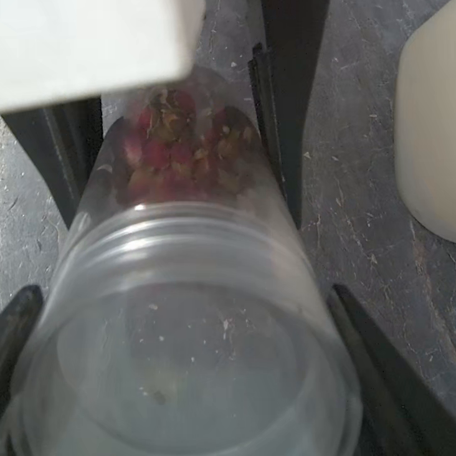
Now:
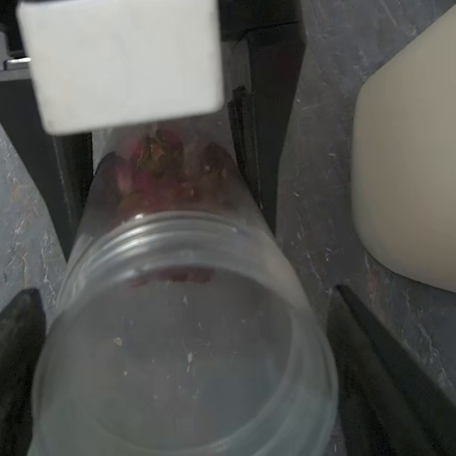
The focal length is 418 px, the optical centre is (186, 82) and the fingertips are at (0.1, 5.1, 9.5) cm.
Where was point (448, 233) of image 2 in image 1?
out of view
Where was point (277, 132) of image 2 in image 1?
[299, 95]
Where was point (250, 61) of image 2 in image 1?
[263, 13]
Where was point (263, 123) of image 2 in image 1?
[282, 85]
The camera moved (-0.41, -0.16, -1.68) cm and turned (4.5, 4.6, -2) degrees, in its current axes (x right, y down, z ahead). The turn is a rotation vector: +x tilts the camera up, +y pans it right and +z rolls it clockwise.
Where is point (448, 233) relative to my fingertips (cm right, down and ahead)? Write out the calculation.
Match in image 1: out of view, so can't triangulate
Depth by eye ≈ 26.6 cm
Right of the camera ≈ 16.7 cm
Down from the camera ≈ 9.0 cm
Offset = (right, down, depth) − fingertips = (16.7, 9.0, 26.6) − (0.1, 5.1, 9.5) = (16.6, 3.9, 17.1) cm
Would closing now pinch that exact spot? no
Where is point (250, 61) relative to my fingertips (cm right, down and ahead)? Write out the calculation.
Match in image 1: (263, 13)
Lens distortion: small, but non-square pixels can throw off triangulation
Depth by eye ≈ 13.5 cm
Right of the camera = (x − centre x) × depth ÷ focal length = (250 − 186) × 13.5 ÷ 418 = 2.1 cm
Down from the camera = (y − centre y) × depth ÷ focal length = (61 − 82) × 13.5 ÷ 418 = -0.7 cm
Offset = (right, down, depth) − fingertips = (2.1, -0.7, 13.5) − (0.1, 5.1, 9.5) = (2.0, -5.8, 4.0) cm
Would closing now pinch that exact spot? no
